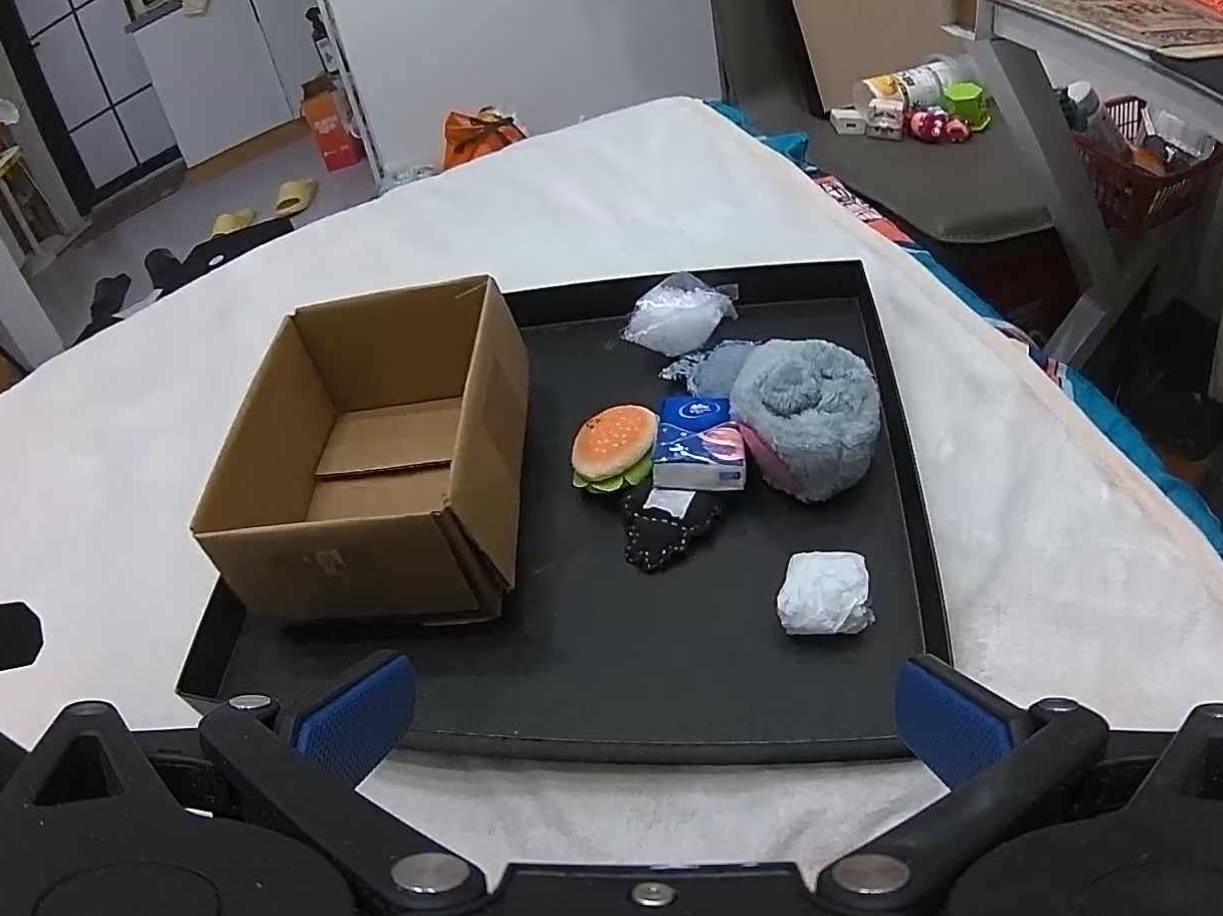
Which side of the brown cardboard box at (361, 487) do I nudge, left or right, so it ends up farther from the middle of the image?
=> right
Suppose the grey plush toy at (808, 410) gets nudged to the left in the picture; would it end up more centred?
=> yes
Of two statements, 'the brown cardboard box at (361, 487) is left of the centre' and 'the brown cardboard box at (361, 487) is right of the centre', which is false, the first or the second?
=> the second
